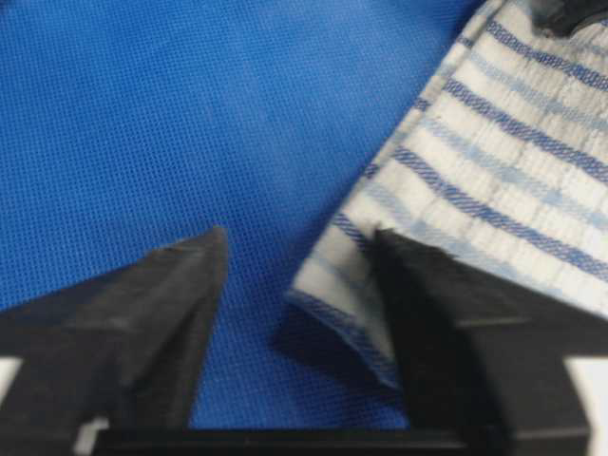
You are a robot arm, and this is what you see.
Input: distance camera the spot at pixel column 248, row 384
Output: Somewhere near 16 centimetres.
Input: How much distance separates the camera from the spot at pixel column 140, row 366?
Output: It's about 10 centimetres away.
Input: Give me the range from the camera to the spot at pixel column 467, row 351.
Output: Maybe 9 centimetres.
